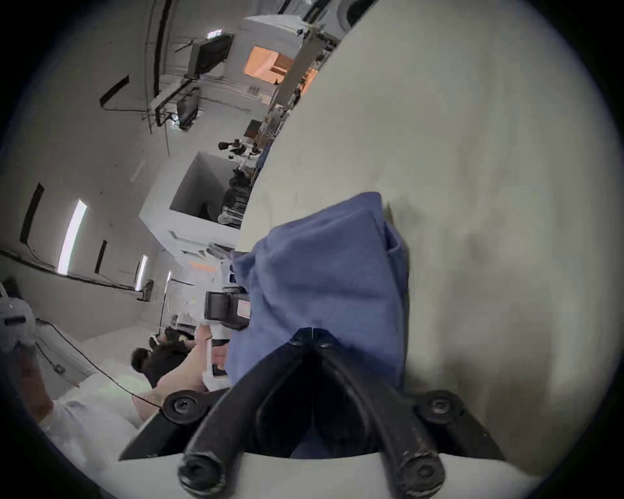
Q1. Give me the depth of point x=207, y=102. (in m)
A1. It's 4.16 m away.

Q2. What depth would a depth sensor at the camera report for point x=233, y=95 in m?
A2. I'd say 4.14 m.

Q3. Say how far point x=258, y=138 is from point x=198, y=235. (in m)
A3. Just about 3.12 m.

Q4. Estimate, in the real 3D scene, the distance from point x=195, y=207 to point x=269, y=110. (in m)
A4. The distance is about 5.63 m.

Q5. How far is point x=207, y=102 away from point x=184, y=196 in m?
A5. 3.38 m

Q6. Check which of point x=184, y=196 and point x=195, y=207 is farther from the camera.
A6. My answer is point x=195, y=207.

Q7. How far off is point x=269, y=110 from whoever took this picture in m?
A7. It's 1.31 m away.

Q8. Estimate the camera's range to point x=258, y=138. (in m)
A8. Close to 4.50 m.

